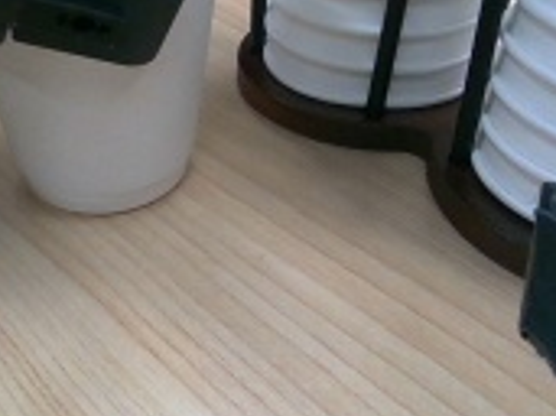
Of the pair point (x=437, y=297) and point (x=326, y=388), the one farther out is point (x=437, y=297).
Looking through the camera, point (x=118, y=404) is about 17.3 centimetres away.
The distance from the camera to point (x=92, y=281) comes out to 20.5 centimetres.
Measured point to point, point (x=502, y=381) and point (x=326, y=388) are 4.5 centimetres apart.
The z-distance from the camera to point (x=27, y=352) is 18.3 centimetres.
Seen from the camera, point (x=502, y=381) lies at a depth of 19.0 centimetres.
The estimated depth of point (x=190, y=30) from the camera is 19.5 centimetres.
